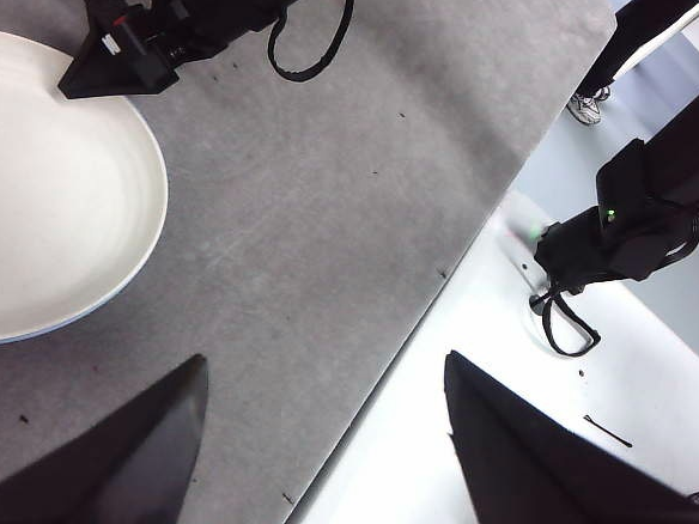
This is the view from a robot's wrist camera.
**Estimate how much forward motion is left before the fingertips draw even with the white plate @ (34,189). Tell me briefly.**
Estimated 0.220 meters.

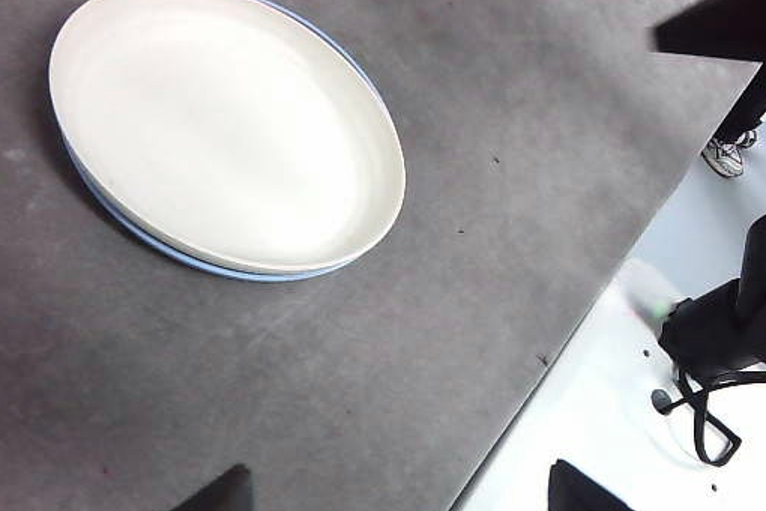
**Estimate how much forward motion is left before the fingertips draw even with the white plate @ (224,125). Tell me briefly.**
Estimated 0.328 meters.

